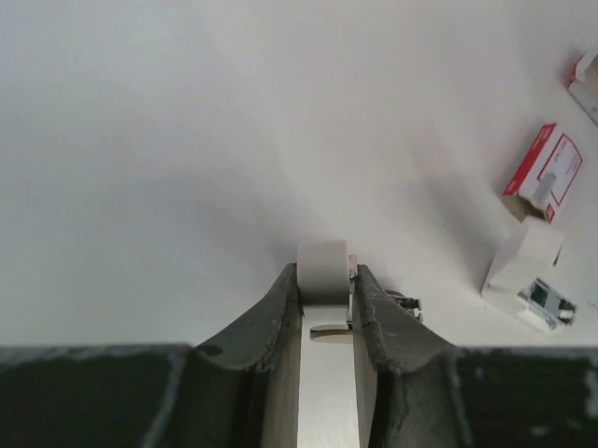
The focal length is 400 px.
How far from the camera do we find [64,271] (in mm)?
175

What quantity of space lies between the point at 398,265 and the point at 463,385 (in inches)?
7.52

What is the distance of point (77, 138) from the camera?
0.186 meters

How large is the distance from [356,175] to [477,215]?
0.271 feet

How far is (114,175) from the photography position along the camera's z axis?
0.187m

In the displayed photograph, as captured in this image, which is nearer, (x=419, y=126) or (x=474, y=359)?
(x=474, y=359)

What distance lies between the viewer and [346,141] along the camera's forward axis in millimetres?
222

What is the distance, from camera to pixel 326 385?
71 mm

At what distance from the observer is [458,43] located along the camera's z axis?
25.6 cm

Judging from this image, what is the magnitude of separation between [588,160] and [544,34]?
0.099m

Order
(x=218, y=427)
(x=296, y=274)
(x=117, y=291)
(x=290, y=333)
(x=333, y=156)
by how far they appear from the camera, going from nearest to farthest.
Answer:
(x=218, y=427) < (x=290, y=333) < (x=296, y=274) < (x=117, y=291) < (x=333, y=156)

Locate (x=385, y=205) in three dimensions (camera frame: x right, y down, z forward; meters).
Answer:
(0.048, -0.010, 0.222)

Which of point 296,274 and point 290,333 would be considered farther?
point 296,274

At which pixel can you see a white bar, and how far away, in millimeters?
[322, 261], 119 millimeters

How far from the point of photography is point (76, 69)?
0.625 ft

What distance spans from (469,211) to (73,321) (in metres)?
0.212

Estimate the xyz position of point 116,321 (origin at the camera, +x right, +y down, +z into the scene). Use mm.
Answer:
(-77, 41, 177)

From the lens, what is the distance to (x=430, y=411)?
0.030 meters
